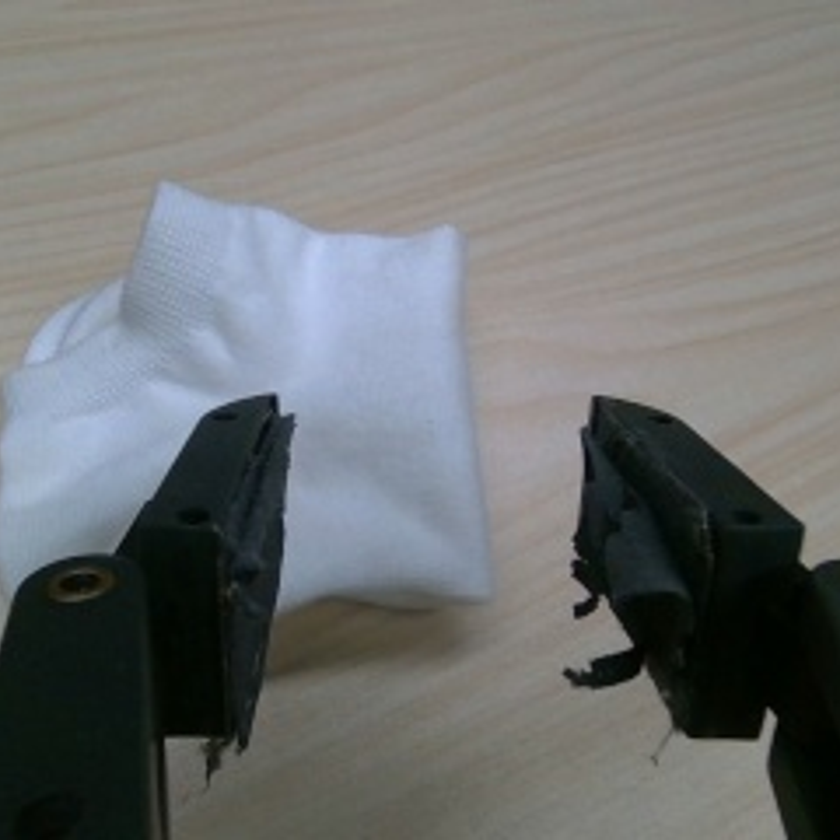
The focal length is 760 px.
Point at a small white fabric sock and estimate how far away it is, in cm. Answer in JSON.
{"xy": [260, 306], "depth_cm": 14.3}
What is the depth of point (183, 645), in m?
0.073
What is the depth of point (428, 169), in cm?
21.2
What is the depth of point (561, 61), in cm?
25.0
